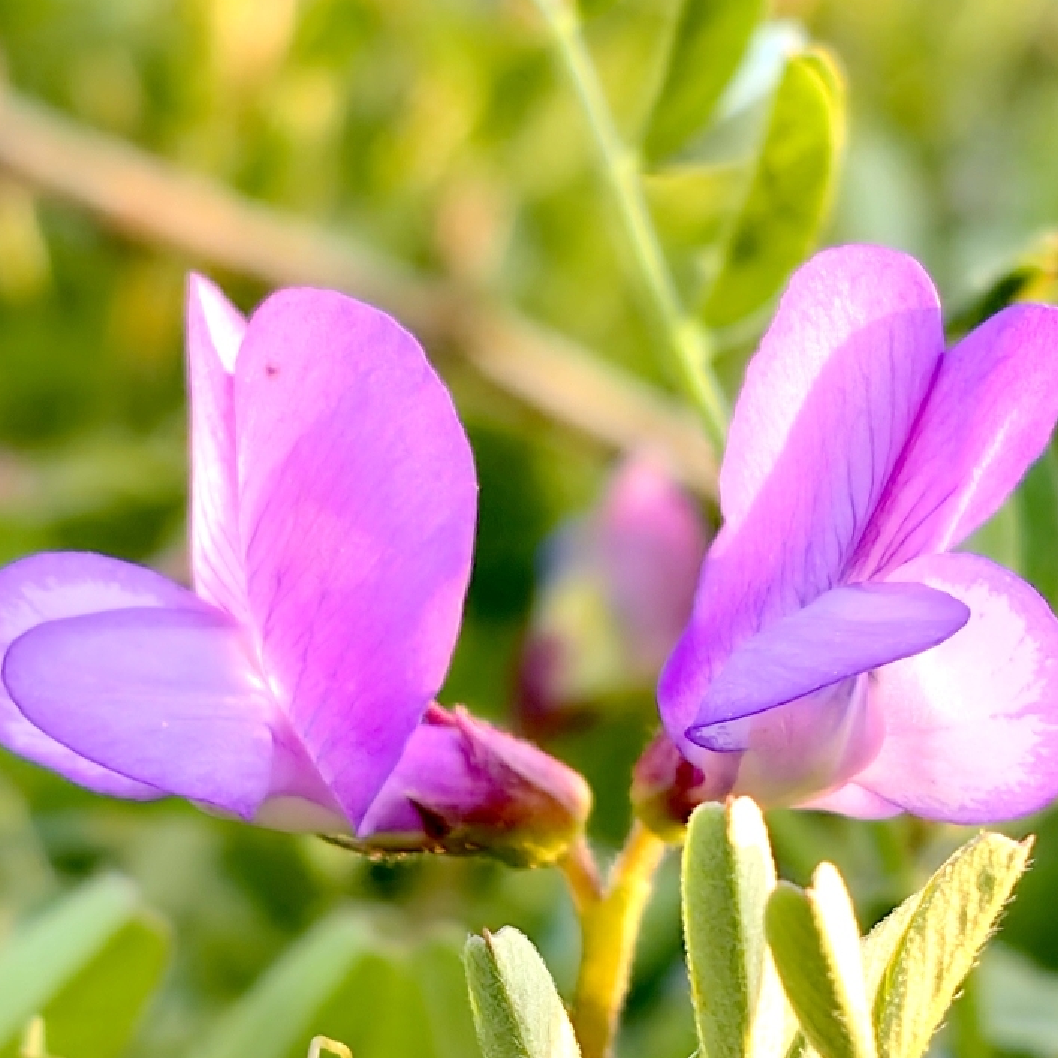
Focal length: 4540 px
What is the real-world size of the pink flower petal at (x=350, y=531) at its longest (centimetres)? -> 1.8 cm
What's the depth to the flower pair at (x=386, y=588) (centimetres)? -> 15.7 cm
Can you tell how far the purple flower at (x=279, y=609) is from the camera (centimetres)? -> 16.2 cm
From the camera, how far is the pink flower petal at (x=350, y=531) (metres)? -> 0.156 m
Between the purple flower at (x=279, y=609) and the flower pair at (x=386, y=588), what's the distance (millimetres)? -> 6 mm
